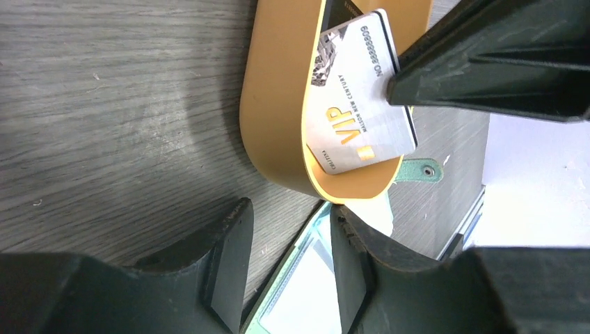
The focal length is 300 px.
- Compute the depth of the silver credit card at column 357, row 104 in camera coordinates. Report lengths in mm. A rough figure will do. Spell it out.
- One hundred forty-five millimetres
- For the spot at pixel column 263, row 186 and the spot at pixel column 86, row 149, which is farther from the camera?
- The spot at pixel column 263, row 186
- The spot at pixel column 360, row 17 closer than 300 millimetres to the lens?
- Yes
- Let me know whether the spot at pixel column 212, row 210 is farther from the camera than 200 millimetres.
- No
